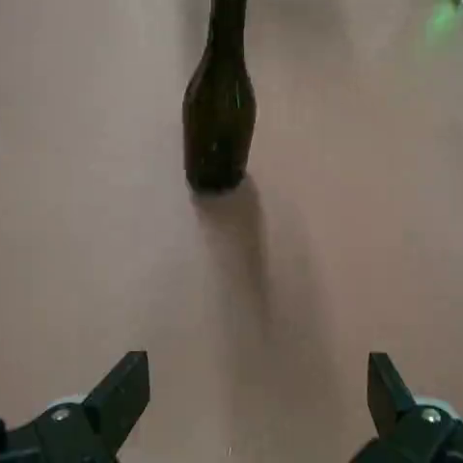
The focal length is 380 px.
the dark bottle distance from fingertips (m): 0.31
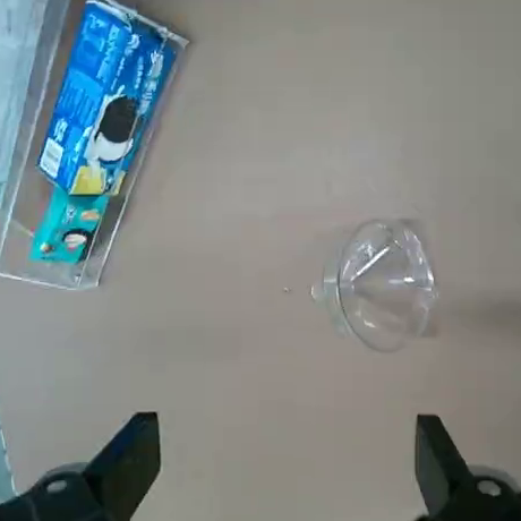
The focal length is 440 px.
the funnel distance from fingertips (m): 0.28
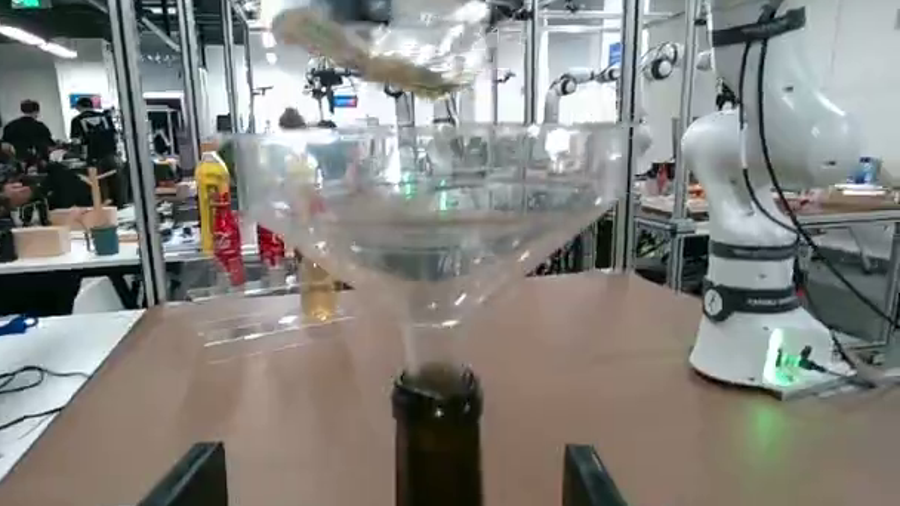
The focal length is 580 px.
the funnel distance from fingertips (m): 0.06
